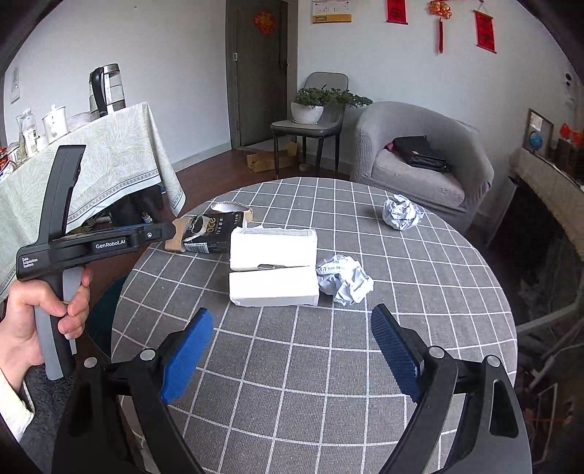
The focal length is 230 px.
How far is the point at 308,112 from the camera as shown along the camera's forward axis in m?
1.267

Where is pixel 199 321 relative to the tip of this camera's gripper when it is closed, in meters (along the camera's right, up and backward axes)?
(-0.045, 0.000, 0.033)

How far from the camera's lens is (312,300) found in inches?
7.37

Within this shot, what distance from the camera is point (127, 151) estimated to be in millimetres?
512

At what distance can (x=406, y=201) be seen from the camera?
0.916ft

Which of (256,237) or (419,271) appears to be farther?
(419,271)

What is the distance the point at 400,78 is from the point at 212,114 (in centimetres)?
178.4

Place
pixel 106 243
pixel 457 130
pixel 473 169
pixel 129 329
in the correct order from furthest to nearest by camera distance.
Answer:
pixel 457 130 → pixel 473 169 → pixel 129 329 → pixel 106 243

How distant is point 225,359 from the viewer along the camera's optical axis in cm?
16.1

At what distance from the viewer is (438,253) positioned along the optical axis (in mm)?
258

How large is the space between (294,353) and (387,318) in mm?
100

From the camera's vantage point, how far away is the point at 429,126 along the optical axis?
1.055 m

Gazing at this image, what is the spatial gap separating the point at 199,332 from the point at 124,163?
71.1 centimetres

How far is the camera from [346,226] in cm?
29.9

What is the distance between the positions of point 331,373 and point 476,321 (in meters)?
0.174

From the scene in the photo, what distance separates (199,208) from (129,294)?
0.589ft

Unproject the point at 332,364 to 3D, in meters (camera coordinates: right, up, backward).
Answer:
(0.033, -0.095, -0.159)

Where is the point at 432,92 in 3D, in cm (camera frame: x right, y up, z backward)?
(91.6, 99.7, -97.4)

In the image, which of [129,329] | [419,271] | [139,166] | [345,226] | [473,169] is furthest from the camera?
[473,169]

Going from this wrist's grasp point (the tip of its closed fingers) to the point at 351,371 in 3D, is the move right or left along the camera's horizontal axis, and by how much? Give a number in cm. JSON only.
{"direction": "right", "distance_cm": 4.7}

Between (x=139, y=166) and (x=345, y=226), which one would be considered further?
(x=139, y=166)

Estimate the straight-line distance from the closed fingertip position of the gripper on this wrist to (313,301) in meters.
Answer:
0.065

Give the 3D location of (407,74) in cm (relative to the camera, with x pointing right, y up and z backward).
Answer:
(76.6, 113.0, -100.1)

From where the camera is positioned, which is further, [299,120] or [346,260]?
[299,120]

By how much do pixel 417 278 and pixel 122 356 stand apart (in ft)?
1.049

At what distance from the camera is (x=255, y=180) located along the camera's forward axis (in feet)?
5.337

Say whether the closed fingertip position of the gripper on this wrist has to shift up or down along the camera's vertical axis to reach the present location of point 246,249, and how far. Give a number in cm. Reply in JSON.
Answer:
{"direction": "up", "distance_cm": 3.3}
